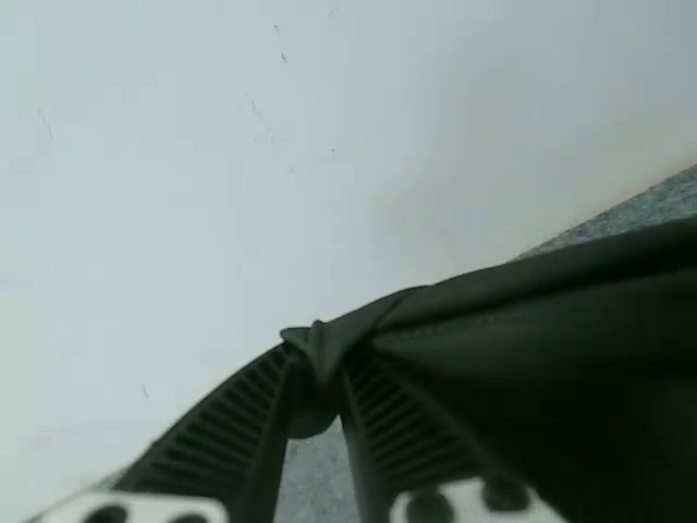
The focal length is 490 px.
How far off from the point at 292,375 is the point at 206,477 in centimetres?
3.5

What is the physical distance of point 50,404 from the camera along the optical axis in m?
0.35

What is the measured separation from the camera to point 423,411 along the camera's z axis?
0.10 m

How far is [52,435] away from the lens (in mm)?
368

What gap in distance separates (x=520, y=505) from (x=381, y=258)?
0.25 m

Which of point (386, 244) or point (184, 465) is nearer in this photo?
point (184, 465)

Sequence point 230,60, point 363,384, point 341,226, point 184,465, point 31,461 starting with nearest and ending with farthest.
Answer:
1. point 184,465
2. point 363,384
3. point 230,60
4. point 341,226
5. point 31,461

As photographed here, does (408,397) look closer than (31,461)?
Yes

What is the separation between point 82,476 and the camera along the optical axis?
15.59 inches

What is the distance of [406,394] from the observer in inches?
4.09

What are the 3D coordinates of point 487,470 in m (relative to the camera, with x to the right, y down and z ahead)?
(0.024, 0.035, 0.083)

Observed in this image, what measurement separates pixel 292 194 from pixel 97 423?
231mm

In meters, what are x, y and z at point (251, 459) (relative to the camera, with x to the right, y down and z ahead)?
(-0.017, 0.036, 0.090)

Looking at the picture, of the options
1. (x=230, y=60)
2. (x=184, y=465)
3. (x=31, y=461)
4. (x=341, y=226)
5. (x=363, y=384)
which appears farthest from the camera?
(x=31, y=461)

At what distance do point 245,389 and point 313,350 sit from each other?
0.072 ft

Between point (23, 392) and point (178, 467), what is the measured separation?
1.059 ft

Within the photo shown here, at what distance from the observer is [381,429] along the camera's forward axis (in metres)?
0.10

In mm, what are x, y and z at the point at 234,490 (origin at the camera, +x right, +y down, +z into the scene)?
(-19, 38, 83)

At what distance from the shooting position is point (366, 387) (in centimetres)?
10.8

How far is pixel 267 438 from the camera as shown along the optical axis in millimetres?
95

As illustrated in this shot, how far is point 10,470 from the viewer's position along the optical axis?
37.3cm

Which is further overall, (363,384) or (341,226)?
(341,226)
